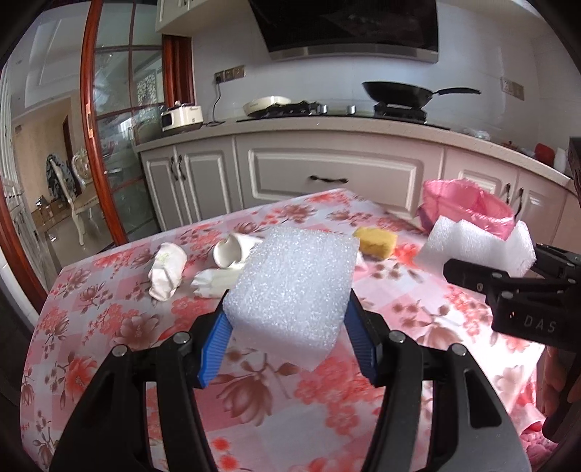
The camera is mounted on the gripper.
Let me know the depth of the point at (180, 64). 1.168 meters
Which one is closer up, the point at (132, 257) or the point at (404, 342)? the point at (404, 342)
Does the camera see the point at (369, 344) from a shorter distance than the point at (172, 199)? yep
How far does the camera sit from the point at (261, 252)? 0.121 meters
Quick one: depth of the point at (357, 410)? 0.147 meters
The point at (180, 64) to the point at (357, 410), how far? 2.017 meters
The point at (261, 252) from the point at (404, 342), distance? 0.084 meters
